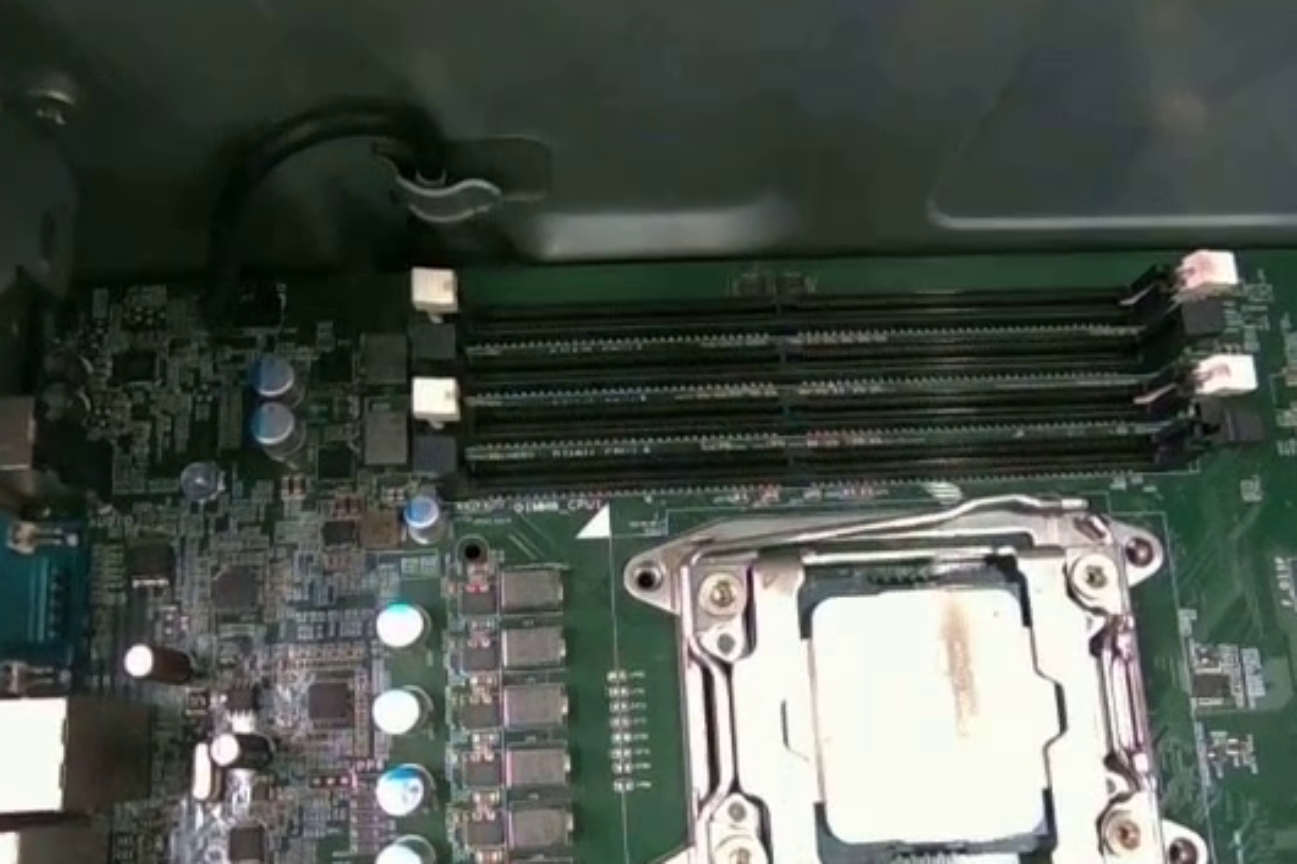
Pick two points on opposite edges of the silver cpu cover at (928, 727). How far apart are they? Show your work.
Actual size ≈ 8.2 cm
Endpoints: (691, 747), (1144, 709)
Size in the image = √((1144 − 691)² + (747 − 709)²) = 455 px
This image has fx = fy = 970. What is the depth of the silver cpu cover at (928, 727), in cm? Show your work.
Distance = focal length × actual size / size in the image = 970 × 8.2 / 455 = 17.5 cm
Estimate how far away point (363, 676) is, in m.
0.174
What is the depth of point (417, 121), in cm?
15.3
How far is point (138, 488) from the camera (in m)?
0.179
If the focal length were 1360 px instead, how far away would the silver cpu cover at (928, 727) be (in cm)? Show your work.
Distance = focal length × actual size / size in the image = 1360 × 8.2 / 455 = 24.5 cm
